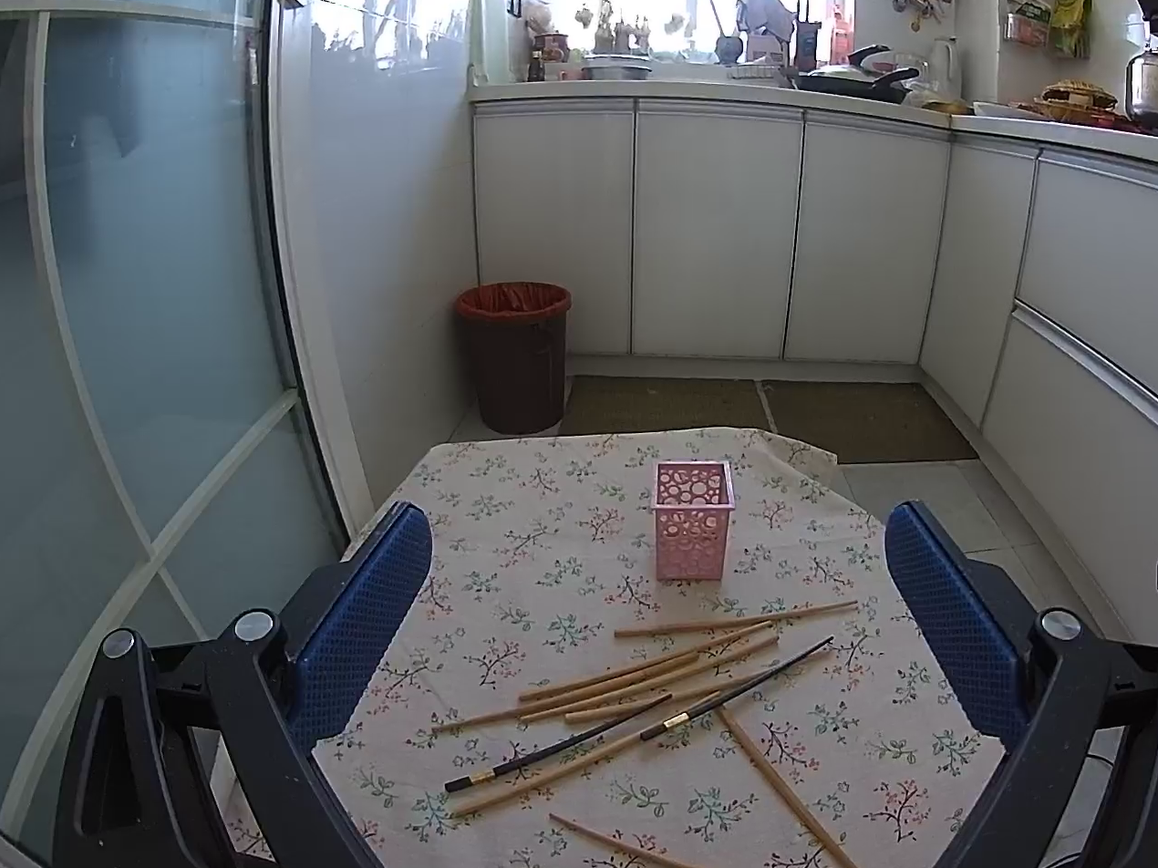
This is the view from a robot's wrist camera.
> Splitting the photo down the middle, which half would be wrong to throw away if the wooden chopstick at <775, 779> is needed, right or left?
right
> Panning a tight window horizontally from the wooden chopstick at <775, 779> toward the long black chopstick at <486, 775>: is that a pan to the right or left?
left
